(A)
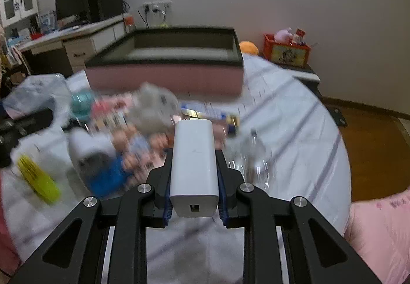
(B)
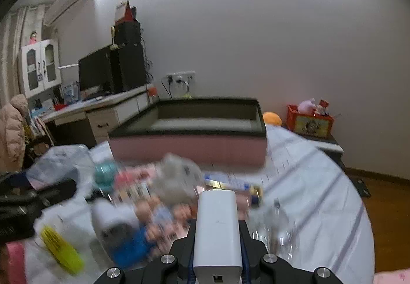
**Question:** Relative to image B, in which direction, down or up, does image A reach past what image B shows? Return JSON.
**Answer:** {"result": "down"}

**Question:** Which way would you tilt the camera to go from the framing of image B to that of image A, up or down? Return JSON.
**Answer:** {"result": "down"}

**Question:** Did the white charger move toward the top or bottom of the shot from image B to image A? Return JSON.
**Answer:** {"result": "top"}

